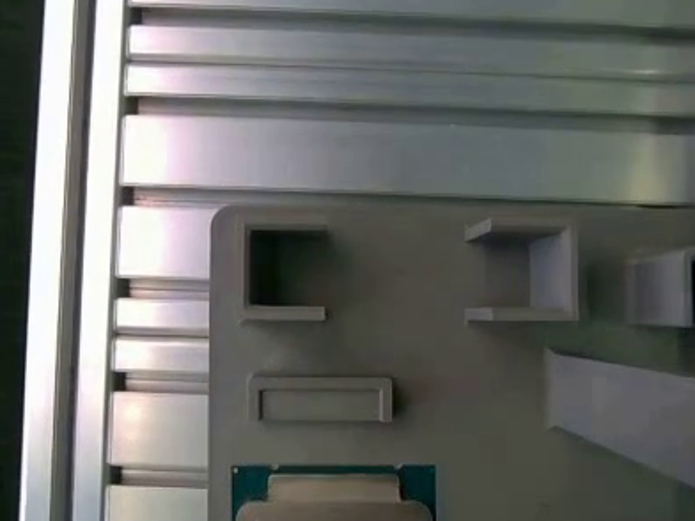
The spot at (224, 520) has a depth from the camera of 28.5 cm.
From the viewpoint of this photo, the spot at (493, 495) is 29.4 cm away.
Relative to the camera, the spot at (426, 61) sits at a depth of 31.0 cm.
